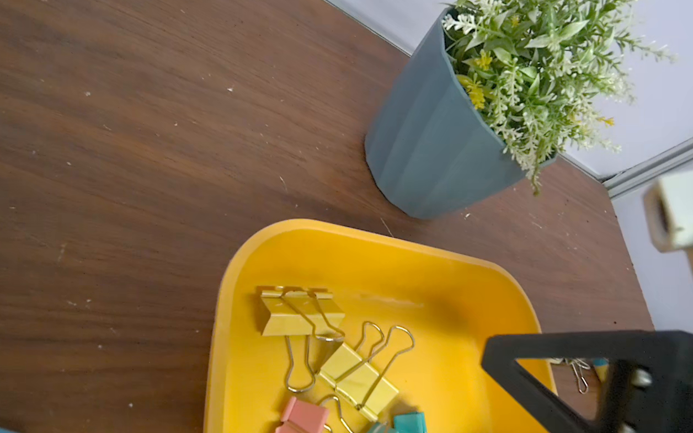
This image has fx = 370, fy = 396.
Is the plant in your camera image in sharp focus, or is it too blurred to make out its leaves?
Fairly sharp; leaves are visible
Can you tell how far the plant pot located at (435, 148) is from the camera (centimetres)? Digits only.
27.2
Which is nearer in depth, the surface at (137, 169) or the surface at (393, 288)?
surface at (137, 169)
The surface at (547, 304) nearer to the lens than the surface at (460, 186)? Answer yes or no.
no
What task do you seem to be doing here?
I seem to be moving or sorting binder clips using a yellow tray.
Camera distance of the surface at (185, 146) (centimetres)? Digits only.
26.4
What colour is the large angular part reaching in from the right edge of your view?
It is black.
